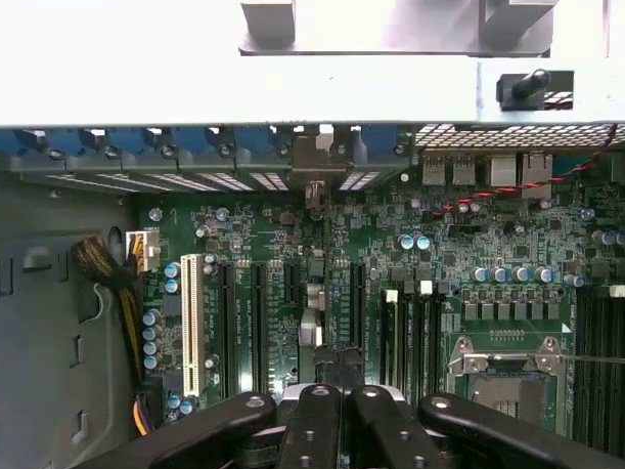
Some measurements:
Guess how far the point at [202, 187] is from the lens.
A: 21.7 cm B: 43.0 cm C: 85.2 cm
A
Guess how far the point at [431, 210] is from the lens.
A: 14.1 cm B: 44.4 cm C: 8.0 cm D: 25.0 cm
D
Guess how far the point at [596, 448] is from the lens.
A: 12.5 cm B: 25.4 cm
B
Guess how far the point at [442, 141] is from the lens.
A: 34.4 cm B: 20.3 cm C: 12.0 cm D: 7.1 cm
B
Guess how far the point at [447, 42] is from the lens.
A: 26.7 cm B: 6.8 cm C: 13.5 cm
A
